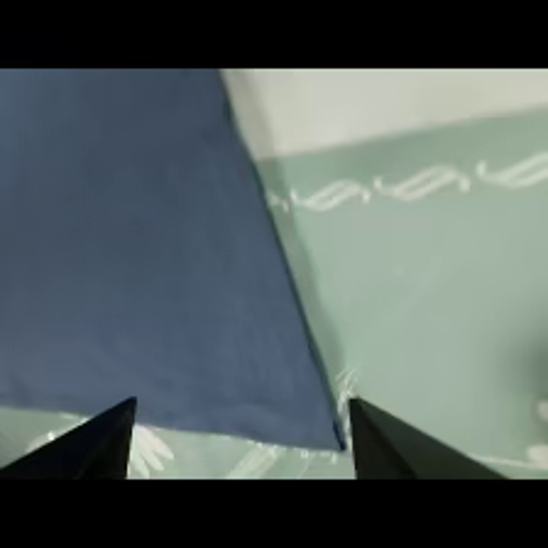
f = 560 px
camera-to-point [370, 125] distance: 8 in
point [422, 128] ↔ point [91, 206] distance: 7 in
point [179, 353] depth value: 13 in
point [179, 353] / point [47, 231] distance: 4 in
